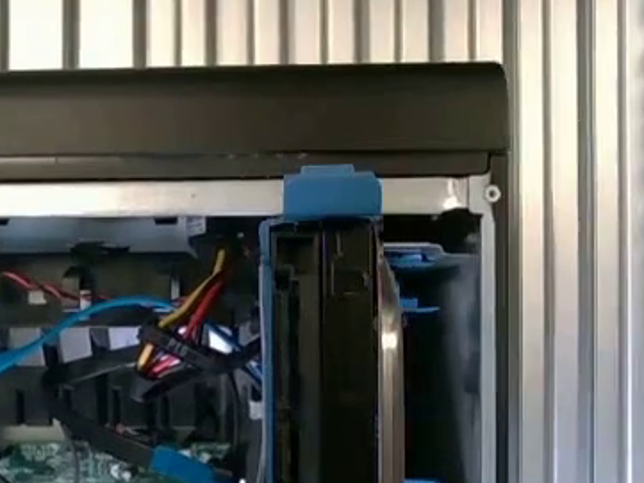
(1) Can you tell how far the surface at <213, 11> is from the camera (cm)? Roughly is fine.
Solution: Roughly 40 centimetres.
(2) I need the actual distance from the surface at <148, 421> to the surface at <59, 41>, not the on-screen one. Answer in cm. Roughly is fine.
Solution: Roughly 23 centimetres in a straight line.
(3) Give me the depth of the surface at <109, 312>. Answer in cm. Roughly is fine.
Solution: Depth: 26 centimetres.
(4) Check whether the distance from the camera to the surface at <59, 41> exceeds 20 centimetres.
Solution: Yes.
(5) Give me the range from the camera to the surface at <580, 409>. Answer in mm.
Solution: Depth: 388 millimetres.
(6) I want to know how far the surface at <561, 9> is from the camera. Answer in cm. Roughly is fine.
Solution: Estimated at 41 centimetres.
